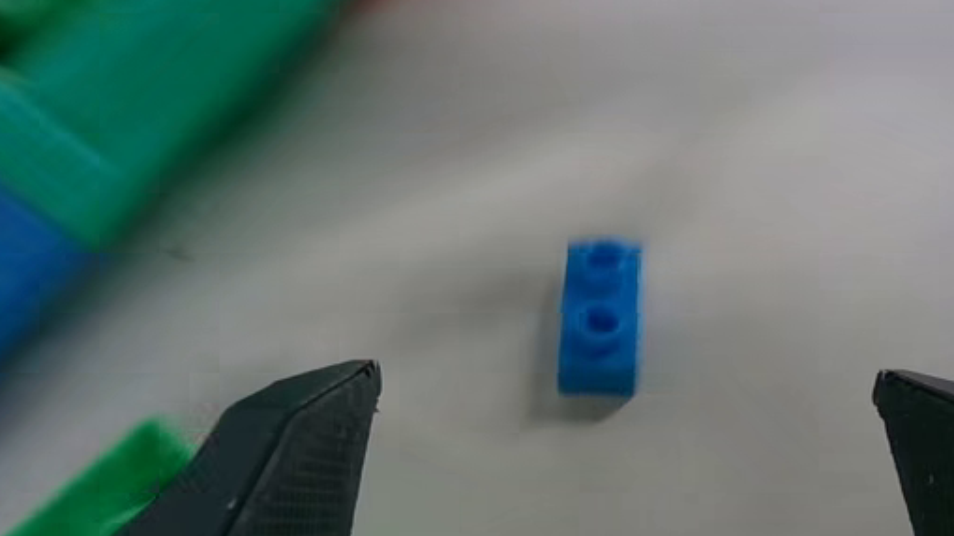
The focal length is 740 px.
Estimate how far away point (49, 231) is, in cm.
14.2
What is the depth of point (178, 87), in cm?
16.6
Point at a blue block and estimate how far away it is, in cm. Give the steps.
Pixel: (602, 291)
Edges: (560, 315), (639, 318)
Apparent span = sqrt((639 - 560)^2 + (318 - 315)^2) = 79 px
True span ≈ 1.7 cm
Distance from the camera = focal length * true span / apparent span = 740 * 1.7 / 79 = 15.9 cm
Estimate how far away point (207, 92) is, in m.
0.17
